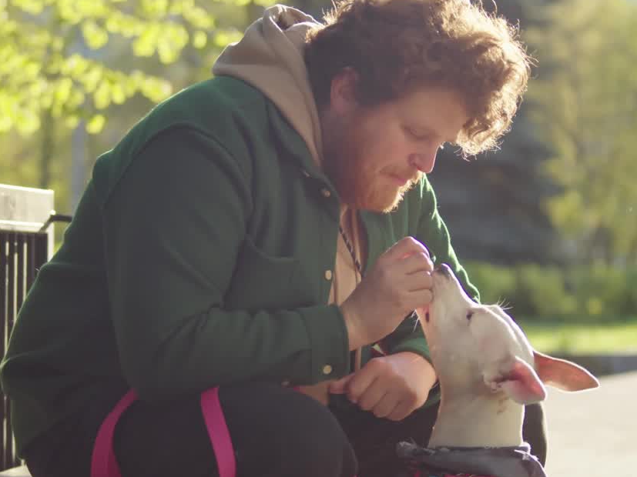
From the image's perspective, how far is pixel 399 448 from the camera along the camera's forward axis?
3.03 meters

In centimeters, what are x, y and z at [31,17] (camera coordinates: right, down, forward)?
(-462, -356, 1946)

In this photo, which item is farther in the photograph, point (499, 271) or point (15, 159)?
point (15, 159)

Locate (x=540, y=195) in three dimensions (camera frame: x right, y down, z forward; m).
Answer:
(4.62, -0.91, 25.21)

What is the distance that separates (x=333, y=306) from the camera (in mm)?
2853

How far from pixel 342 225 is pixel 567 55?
3355 cm

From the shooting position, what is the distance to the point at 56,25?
10965mm

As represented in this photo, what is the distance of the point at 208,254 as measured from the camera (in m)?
2.75

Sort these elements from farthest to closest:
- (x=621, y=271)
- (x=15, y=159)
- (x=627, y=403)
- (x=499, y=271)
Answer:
(x=15, y=159) > (x=621, y=271) > (x=499, y=271) > (x=627, y=403)

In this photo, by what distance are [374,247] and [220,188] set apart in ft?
2.45

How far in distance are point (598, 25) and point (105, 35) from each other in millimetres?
28136

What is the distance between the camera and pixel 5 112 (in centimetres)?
1008

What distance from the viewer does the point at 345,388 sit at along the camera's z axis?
3.19 m

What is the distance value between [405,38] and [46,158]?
1104 inches

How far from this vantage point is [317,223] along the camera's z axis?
3.07m

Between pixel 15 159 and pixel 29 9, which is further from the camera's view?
pixel 15 159

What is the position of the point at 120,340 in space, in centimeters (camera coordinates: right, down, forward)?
(-45, 23, 275)

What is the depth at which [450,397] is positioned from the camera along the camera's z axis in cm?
321

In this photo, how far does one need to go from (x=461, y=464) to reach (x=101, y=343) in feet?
3.06

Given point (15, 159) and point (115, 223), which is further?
point (15, 159)

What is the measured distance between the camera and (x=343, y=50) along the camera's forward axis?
124 inches

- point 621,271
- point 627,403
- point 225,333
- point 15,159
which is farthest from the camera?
point 15,159

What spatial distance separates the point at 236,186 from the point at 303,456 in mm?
651
